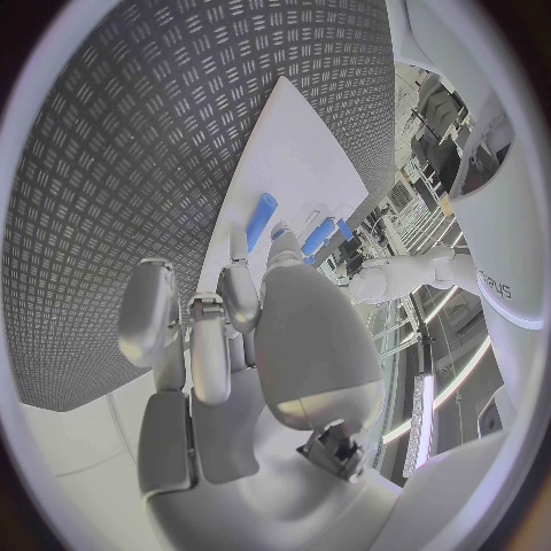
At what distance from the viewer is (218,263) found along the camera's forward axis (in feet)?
0.597

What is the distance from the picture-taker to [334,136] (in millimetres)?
126

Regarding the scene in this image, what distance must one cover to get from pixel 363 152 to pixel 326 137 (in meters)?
0.104

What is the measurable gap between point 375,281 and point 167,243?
1.483ft

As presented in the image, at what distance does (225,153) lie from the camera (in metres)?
0.089

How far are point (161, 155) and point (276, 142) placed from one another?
0.263 feet

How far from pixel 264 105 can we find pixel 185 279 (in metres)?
0.160

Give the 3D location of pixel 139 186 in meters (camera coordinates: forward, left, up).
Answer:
(0.066, 0.077, 0.042)

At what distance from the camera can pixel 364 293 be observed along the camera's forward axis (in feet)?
1.227

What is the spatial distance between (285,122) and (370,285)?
39.8 centimetres

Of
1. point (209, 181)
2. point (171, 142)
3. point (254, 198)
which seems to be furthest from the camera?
point (254, 198)

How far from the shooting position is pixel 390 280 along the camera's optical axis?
358 millimetres

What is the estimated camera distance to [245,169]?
0.348 feet

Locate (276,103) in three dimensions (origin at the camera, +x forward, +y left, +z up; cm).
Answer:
(7.8, -0.3, 9.0)

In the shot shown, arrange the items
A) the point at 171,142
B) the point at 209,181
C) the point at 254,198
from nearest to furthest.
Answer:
the point at 171,142 → the point at 209,181 → the point at 254,198

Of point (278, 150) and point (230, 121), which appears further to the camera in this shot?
point (278, 150)

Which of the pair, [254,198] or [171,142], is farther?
[254,198]

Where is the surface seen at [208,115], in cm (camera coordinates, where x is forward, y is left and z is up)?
(6.4, 3.4, 7.0)

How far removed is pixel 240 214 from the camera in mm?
140

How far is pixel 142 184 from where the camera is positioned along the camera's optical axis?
6.7 cm

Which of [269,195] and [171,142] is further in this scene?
[269,195]

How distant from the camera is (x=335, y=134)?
12.5 cm

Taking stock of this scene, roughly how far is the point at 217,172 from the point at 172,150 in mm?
36
